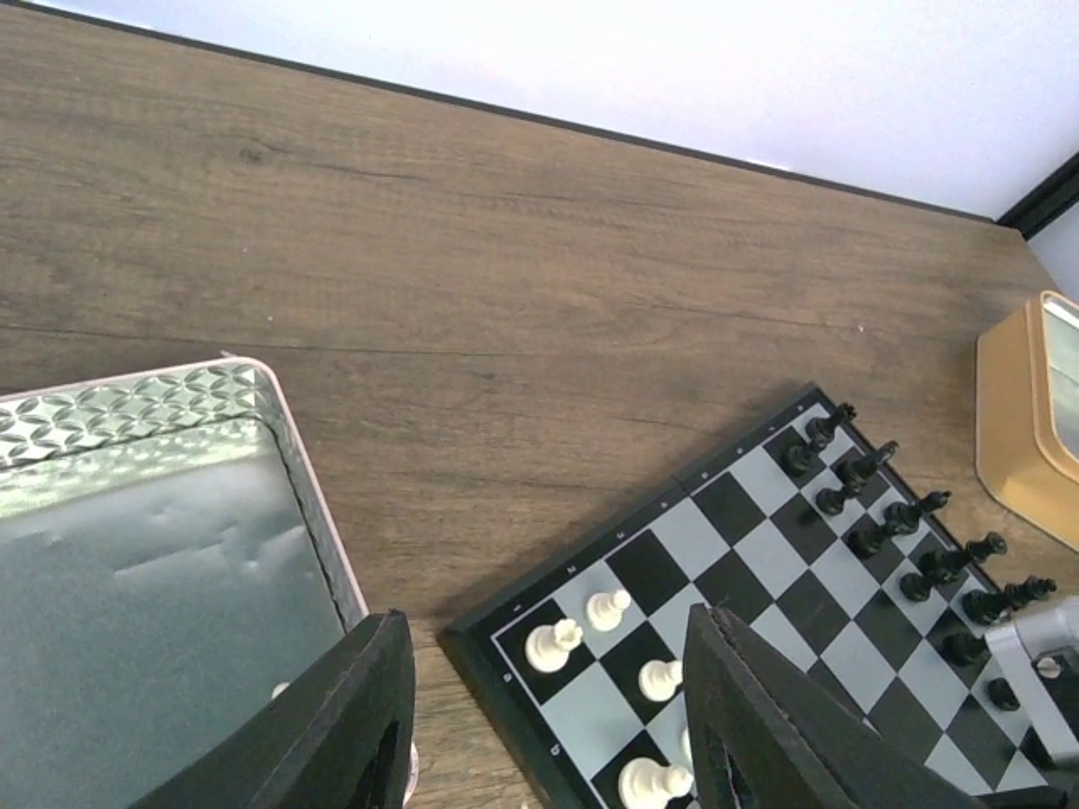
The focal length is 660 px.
> Tell me how wide the small cream-white chessman at (x=548, y=644) is. In mm, please.
16
> Which is more close to camera, the board at (x=735, y=535) or the small cream-white chessman at (x=548, y=644)?
small cream-white chessman
> Along the viewing direction, how far away is the black chessmen at (x=855, y=471)? In mm, please.
376
